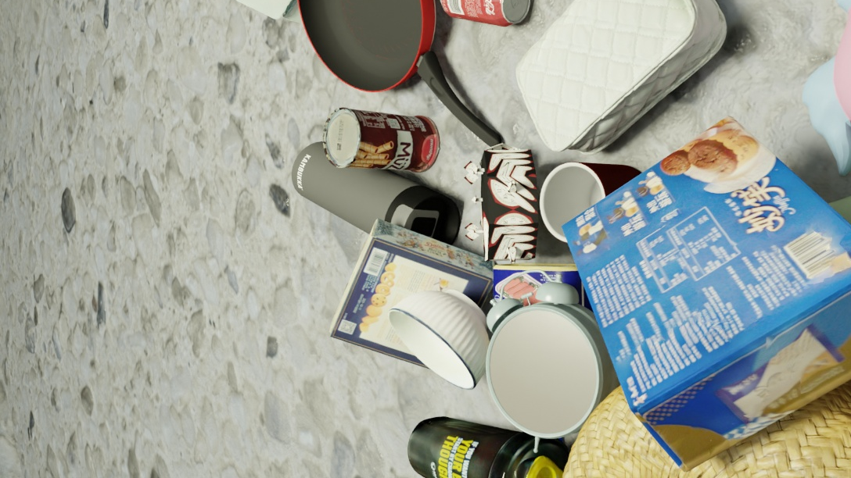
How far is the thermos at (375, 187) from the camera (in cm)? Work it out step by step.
Edge pixels: (292, 165), (457, 233)
True size parallel to the image plane ≈ 22.2 cm
Size in pixels = √((457 - 292)² + (233 - 165)²) = 178 px
Focal length ≈ 720 px
Depth = focal length · true size / size in pixels = 720 · 22.2 / 178 = 89.8 cm
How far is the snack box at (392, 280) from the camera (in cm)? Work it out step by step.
Edge pixels: (360, 255), (486, 301)
True size parallel to the image plane ≈ 15.1 cm
Size in pixels = √((486 - 360)² + (301 - 255)²) = 134 px
Depth = focal length · true size / size in pixels = 720 · 15.1 / 134 = 81.1 cm
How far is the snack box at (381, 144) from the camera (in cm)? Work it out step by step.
Edge pixels: (323, 136), (440, 143)
True size parallel to the image plane ≈ 13.8 cm
Size in pixels = √((440 - 323)² + (143 - 136)²) = 117 px
Depth = focal length · true size / size in pixels = 720 · 13.8 / 117 = 84.9 cm
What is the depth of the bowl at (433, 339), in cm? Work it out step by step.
Edge pixels: (394, 330), (488, 330)
True size parallel to the image plane ≈ 9.8 cm
Size in pixels = 488 - 394 = 94 px
Depth = focal length · true size / size in pixels = 720 · 9.8 / 94 = 75.1 cm
